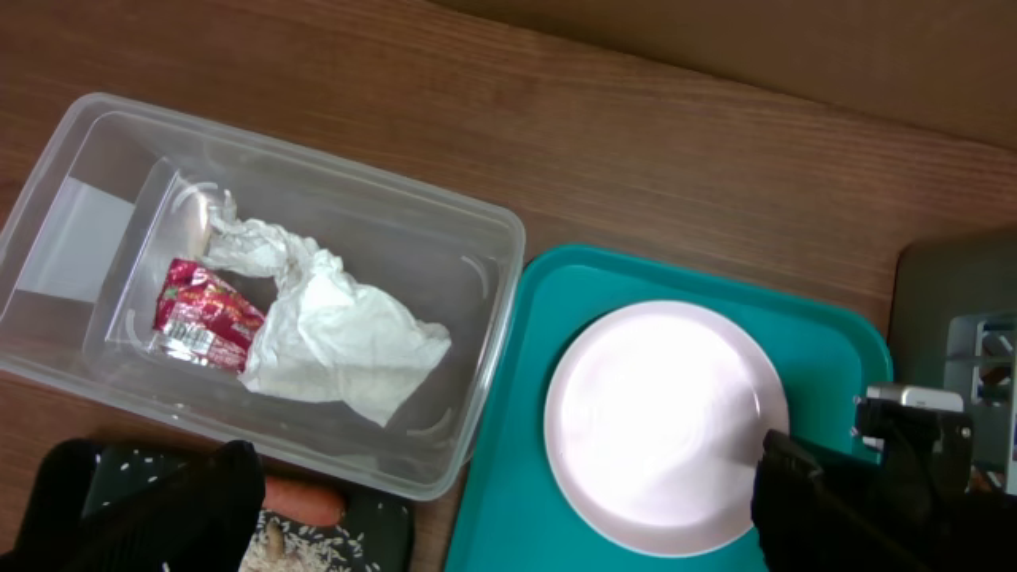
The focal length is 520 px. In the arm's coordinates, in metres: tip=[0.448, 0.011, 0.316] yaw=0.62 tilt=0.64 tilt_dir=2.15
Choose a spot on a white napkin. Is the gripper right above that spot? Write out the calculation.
White napkin: at (344, 348)
Spot straight below the gripper: (493, 403)
Gap right in the picture ~ -0.110 m
Gap up in the picture ~ 0.038 m
Picture right, in the arm's axes = (cos(yaw), sin(yaw)) = (cos(0.62), sin(0.62)) = (0.814, 0.581)
Picture up, in the arm's axes = (-sin(yaw), cos(yaw)) = (-0.581, 0.814)
Move = gap right * picture right + gap up * picture up = -0.110 * (0.814, 0.581) + 0.038 * (-0.581, 0.814) = (-0.112, -0.033) m
Goal = tip + move = (0.448, 0.011) + (-0.112, -0.033) = (0.336, -0.022) m
Length of the move = sqrt((-0.112)**2 + (-0.033)**2) = 0.117 m
Lined up (within 0.02 m)? 0.117 >= 0.02, so no
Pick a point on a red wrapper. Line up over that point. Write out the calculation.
Red wrapper: at (210, 320)
Spot straight below the gripper: (493, 403)
Gap right in the picture ~ -0.212 m
Gap up in the picture ~ 0.058 m
Picture right, in the arm's axes = (cos(yaw), sin(yaw)) = (cos(0.62), sin(0.62)) = (0.814, 0.581)
Picture up, in the arm's axes = (-sin(yaw), cos(yaw)) = (-0.581, 0.814)
Move = gap right * picture right + gap up * picture up = -0.212 * (0.814, 0.581) + 0.058 * (-0.581, 0.814) = (-0.206, -0.076) m
Goal = tip + move = (0.448, 0.011) + (-0.206, -0.076) = (0.242, -0.065) m
Length of the move = sqrt((-0.206)**2 + (-0.076)**2) = 0.220 m
Already lined up (within 0.02 m)? 0.220 >= 0.02, so no
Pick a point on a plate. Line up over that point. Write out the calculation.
Plate: at (665, 405)
Spot straight below the gripper: (493, 403)
Gap right in the picture ~ 0.134 m
Gap up in the picture ~ -0.001 m
Picture right, in the arm's axes = (cos(yaw), sin(yaw)) = (cos(0.62), sin(0.62)) = (0.814, 0.581)
Picture up, in the arm's axes = (-sin(yaw), cos(yaw)) = (-0.581, 0.814)
Move = gap right * picture right + gap up * picture up = 0.134 * (0.814, 0.581) + (-0.001) * (-0.581, 0.814) = (0.110, 0.077) m
Goal = tip + move = (0.448, 0.011) + (0.110, 0.077) = (0.558, 0.088) m
Length of the move = sqrt(0.110**2 + 0.077**2) = 0.134 m
Already lined up (within 0.02 m)? 0.134 >= 0.02, so no
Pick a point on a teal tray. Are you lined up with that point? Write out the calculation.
Teal tray: at (520, 531)
Spot straight below the gripper: (493, 403)
Gap right in the picture ~ 0.022 m
Gap up in the picture ~ -0.096 m
Picture right, in the arm's axes = (cos(yaw), sin(yaw)) = (cos(0.62), sin(0.62)) = (0.814, 0.581)
Picture up, in the arm's axes = (-sin(yaw), cos(yaw)) = (-0.581, 0.814)
Move = gap right * picture right + gap up * picture up = 0.022 * (0.814, 0.581) + (-0.096) * (-0.581, 0.814) = (0.074, -0.065) m
Goal = tip + move = (0.448, 0.011) + (0.074, -0.065) = (0.522, -0.054) m
Length of the move = sqrt(0.074**2 + (-0.065)**2) = 0.098 m
Lined up (within 0.02 m)? 0.098 >= 0.02, so no
